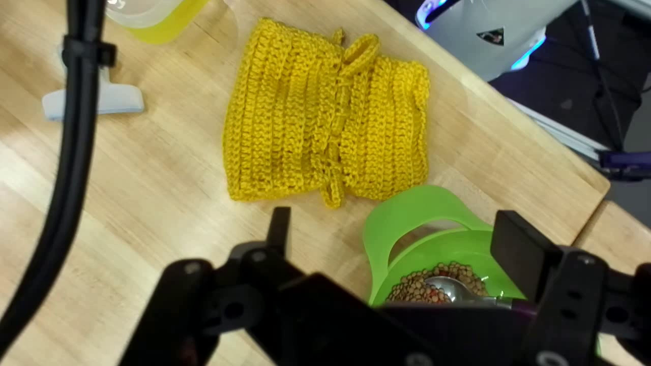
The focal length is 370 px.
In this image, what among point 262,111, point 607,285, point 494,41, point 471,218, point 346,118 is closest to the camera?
point 607,285

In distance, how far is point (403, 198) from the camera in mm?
301

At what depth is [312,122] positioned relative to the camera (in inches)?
13.41

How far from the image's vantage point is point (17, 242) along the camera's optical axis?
34.9 centimetres

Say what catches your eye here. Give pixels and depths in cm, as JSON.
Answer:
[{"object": "metal spoon", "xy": [449, 287], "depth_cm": 36.1}, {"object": "folded yellow knit cloth", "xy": [326, 117], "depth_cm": 34.5}]

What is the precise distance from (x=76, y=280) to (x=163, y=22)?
25.2 cm

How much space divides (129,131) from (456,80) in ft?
1.112

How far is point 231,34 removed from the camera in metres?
0.385

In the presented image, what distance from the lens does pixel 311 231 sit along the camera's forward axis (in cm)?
36.9

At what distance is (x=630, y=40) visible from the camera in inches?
24.76

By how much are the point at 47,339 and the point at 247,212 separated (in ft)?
0.699

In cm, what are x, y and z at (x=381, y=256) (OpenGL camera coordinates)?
(4.3, -5.7, -28.7)

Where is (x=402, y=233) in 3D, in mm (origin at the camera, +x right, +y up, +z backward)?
(60, -40, -292)

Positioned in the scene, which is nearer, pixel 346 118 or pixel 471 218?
pixel 471 218

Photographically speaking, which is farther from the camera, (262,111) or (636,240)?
(636,240)

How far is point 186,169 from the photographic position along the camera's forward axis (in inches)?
14.46

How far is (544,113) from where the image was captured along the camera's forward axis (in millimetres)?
601

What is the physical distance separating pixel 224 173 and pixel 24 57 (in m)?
0.226
